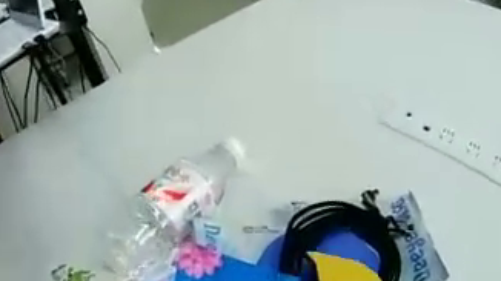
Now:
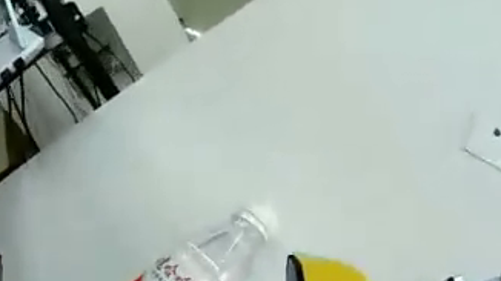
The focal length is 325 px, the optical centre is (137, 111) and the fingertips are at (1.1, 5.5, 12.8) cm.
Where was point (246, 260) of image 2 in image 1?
[224, 177]
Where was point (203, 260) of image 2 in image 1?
[196, 168]
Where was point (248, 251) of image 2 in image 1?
[225, 171]
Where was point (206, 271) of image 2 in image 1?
[199, 174]
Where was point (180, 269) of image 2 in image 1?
[182, 171]
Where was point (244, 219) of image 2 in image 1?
[223, 147]
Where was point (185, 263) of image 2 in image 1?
[184, 168]
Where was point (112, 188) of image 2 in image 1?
[112, 141]
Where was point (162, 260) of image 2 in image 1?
[167, 169]
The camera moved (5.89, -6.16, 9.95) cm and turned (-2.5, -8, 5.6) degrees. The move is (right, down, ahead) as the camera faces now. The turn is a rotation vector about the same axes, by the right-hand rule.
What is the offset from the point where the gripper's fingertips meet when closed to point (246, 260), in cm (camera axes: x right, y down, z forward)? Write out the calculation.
Same point in image 1: (224, 177)
Lens distortion: too large to triangulate
Depth ~ 18.6 cm
Right of the camera ~ 7.1 cm
Down from the camera ~ 9.6 cm
Offset = (right, down, depth) - fingertips = (7.1, 9.6, 18.6) - (1.1, 5.5, 12.8) = (6.0, 4.1, 5.8) cm
Would the fingertips close on that exact spot? no
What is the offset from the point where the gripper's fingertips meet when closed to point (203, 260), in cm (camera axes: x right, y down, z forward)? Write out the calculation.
Same point in image 1: (196, 168)
Lens distortion: too large to triangulate
Depth ~ 18.3 cm
Right of the camera ~ 4.1 cm
Down from the camera ~ 9.2 cm
Offset = (right, down, depth) - fingertips = (4.1, 9.2, 18.3) - (1.1, 5.5, 12.8) = (3.0, 3.7, 5.5) cm
Would the fingertips close on that exact spot? no
